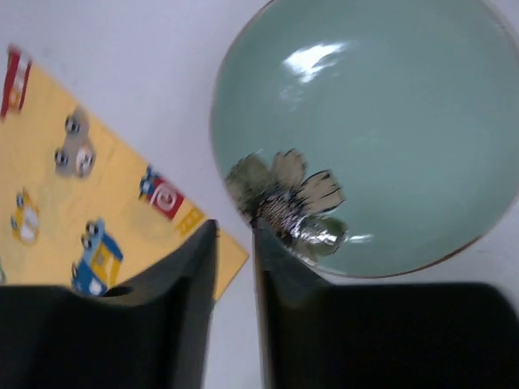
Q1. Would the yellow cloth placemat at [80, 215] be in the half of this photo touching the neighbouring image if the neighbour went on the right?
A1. No.

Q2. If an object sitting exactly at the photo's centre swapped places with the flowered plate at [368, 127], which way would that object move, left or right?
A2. Right.

